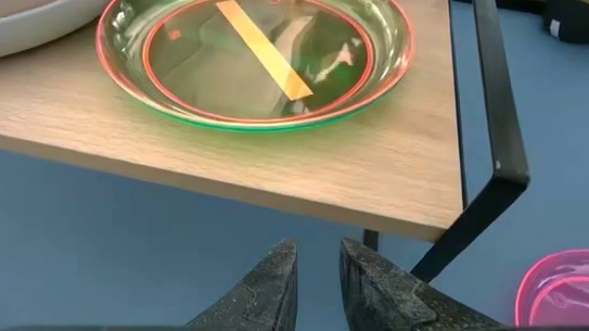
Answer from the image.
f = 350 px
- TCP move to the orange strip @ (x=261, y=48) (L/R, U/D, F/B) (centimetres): left 2; up 7; forward 10
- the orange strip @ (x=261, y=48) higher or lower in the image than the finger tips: higher
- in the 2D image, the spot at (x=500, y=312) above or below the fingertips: below
